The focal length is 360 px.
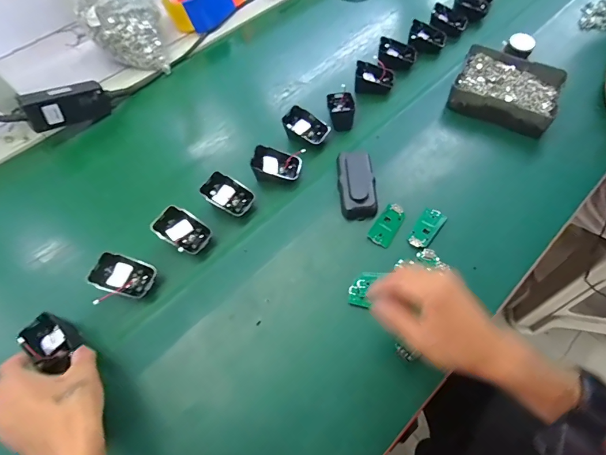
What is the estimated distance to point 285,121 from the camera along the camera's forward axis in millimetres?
558

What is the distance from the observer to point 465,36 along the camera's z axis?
672 millimetres

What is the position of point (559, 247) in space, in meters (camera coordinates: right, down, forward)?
(0.698, 0.055, 0.897)

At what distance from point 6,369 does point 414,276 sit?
1.331ft

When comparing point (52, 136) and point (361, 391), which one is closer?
point (361, 391)

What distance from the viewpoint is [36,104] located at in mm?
588

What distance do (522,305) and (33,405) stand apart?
1.12m

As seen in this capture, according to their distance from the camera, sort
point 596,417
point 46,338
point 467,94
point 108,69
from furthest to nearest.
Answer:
1. point 108,69
2. point 467,94
3. point 46,338
4. point 596,417

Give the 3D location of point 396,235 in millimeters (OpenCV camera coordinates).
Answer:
(128, 11, 468)

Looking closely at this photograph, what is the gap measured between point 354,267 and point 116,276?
11.86 inches

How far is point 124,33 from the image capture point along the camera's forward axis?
26.05 inches

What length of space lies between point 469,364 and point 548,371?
0.07m

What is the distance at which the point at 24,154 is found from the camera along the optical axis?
2.155 ft

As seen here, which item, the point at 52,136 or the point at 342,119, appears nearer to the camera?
the point at 342,119

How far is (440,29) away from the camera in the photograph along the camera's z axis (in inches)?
25.59

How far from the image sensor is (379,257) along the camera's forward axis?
0.46m

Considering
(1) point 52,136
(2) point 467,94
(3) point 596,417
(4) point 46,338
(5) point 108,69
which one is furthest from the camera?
(5) point 108,69

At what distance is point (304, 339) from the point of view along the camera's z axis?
426 mm

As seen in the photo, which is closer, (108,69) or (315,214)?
(315,214)

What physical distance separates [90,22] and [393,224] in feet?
2.00

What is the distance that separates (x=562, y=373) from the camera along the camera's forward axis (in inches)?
11.66

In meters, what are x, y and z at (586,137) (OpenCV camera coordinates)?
(0.452, -0.143, 0.520)
